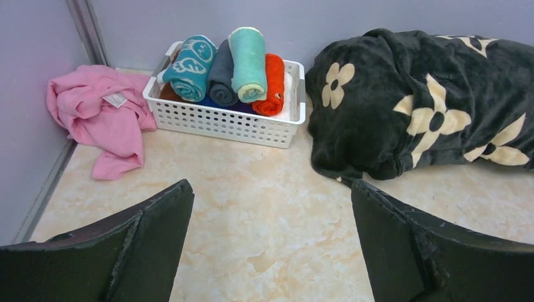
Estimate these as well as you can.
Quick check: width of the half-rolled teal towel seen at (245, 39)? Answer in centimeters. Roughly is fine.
5 cm
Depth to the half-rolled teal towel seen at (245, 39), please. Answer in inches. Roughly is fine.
19 in
